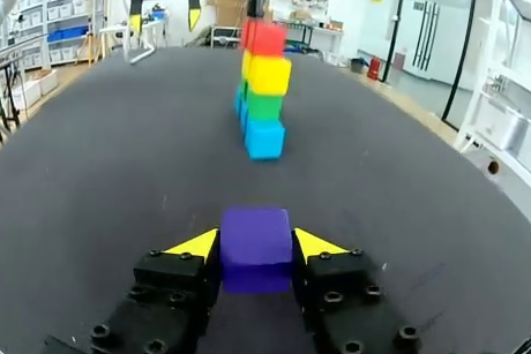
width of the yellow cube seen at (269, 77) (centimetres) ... 3.5
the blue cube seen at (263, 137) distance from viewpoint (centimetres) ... 22.4
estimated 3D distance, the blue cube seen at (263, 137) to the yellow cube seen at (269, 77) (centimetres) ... 5.5
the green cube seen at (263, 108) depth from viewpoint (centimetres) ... 22.8
